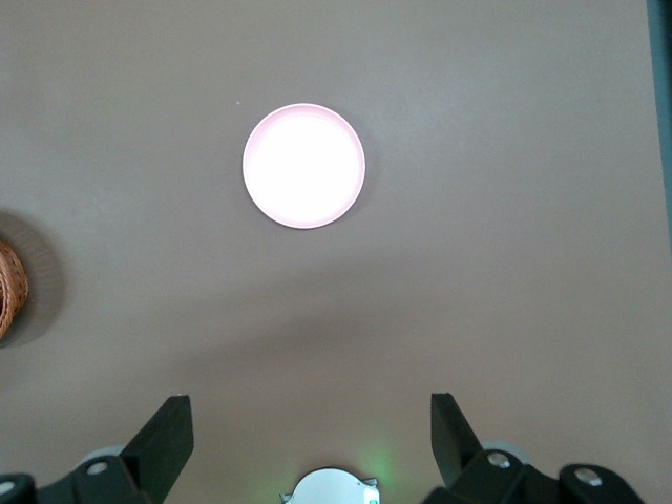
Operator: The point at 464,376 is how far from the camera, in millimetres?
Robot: about 735 millimetres
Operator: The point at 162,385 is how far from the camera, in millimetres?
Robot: about 747 millimetres
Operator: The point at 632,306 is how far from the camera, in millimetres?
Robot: about 708 millimetres
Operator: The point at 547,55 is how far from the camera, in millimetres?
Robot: about 644 millimetres
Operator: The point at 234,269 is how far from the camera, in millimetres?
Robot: about 709 millimetres
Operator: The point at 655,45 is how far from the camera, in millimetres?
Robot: about 650 millimetres
